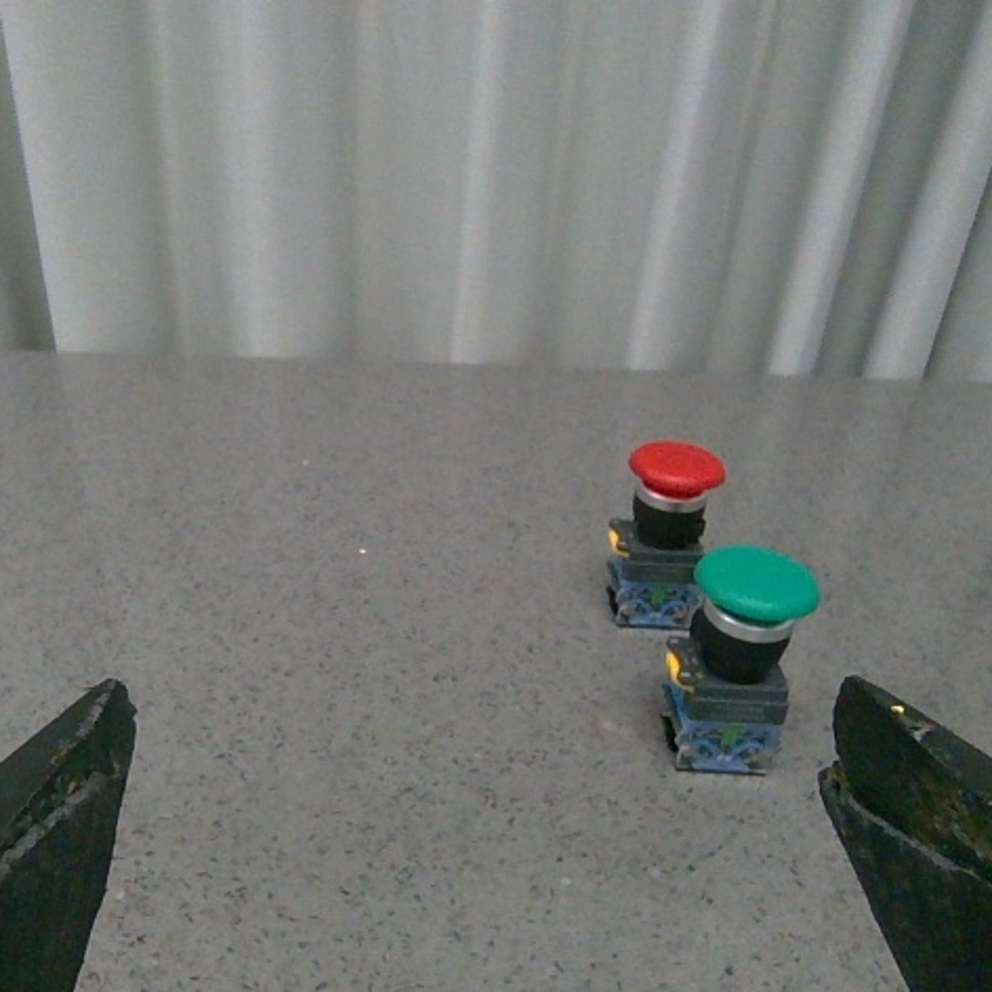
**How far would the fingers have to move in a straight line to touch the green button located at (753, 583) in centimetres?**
18.9 cm

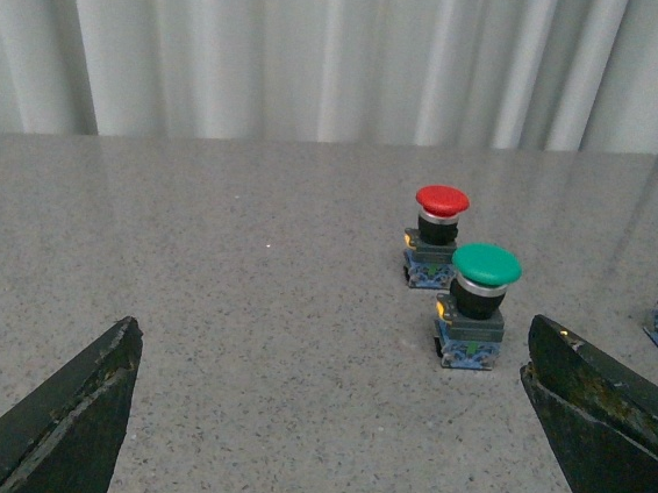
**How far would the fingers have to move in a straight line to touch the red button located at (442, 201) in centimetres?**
26.0 cm

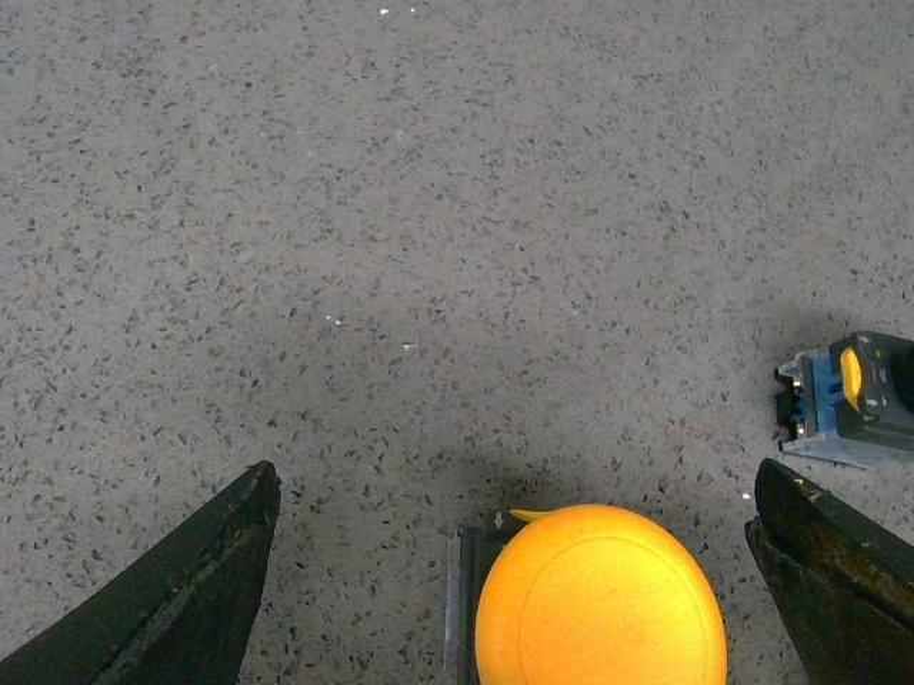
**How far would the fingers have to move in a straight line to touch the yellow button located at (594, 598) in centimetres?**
2.7 cm

